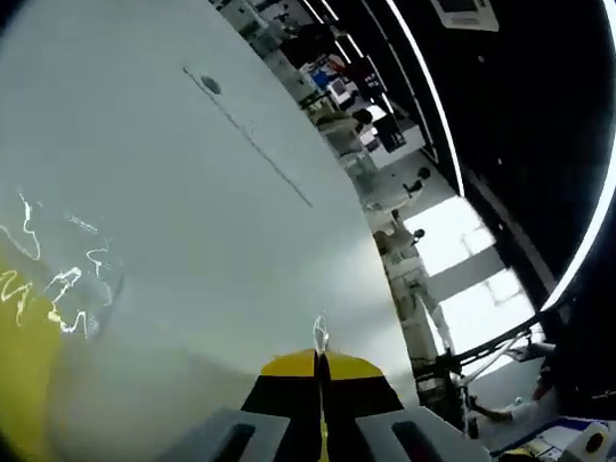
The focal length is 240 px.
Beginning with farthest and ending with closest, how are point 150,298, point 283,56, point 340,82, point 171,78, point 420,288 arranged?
point 420,288 > point 340,82 > point 283,56 > point 171,78 > point 150,298

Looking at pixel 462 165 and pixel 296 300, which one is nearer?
pixel 296 300

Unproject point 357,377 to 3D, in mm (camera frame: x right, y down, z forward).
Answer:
(18, 54, 76)

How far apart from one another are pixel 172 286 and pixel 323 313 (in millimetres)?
185

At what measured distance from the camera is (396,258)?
14.167ft

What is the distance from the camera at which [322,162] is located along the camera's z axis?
2.227ft

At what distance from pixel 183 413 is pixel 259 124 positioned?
394 millimetres

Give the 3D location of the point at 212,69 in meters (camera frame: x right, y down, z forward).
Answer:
(-0.158, -0.264, 0.306)

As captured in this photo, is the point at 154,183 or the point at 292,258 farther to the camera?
the point at 292,258

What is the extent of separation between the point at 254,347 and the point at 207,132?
21.1 cm

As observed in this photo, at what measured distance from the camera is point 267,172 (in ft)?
1.029

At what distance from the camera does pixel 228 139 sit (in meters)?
0.261

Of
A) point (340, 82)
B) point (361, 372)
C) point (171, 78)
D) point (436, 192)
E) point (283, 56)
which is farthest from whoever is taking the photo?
point (436, 192)

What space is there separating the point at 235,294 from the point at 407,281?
4754mm

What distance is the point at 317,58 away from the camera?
2195 mm

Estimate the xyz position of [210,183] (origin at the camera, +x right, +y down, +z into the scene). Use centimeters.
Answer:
(-8.6, -4.2, 19.8)

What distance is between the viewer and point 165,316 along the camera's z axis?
4.27 inches

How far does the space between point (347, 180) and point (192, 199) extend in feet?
2.799

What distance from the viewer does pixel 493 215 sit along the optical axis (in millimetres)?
3995

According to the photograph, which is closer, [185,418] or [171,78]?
[185,418]

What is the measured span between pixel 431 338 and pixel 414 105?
5940mm

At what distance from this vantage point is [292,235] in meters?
0.294

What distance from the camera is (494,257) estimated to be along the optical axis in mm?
3853
